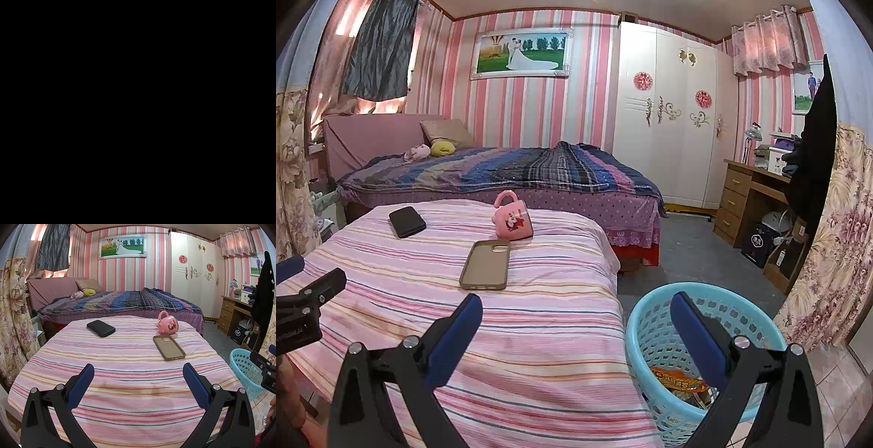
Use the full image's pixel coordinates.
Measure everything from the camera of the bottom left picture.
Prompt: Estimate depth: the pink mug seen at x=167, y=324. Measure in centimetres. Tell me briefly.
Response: The pink mug seen at x=167, y=324 sits 43.0cm from the camera.

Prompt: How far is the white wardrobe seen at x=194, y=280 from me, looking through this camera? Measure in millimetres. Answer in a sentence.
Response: The z-distance from the camera to the white wardrobe seen at x=194, y=280 is 2008mm.

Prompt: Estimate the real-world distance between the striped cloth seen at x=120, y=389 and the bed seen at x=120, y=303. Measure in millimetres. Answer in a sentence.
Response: The estimated distance from the bed seen at x=120, y=303 to the striped cloth seen at x=120, y=389 is 959mm.

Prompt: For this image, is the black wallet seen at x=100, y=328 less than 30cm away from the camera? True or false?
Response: False

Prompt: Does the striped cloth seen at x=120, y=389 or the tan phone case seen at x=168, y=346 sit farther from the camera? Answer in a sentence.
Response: In terms of distance to the camera, between the striped cloth seen at x=120, y=389 and the tan phone case seen at x=168, y=346 the larger belongs to the tan phone case.

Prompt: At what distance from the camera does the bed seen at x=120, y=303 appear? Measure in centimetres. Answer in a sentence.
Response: The camera is separated from the bed seen at x=120, y=303 by 105.3cm.

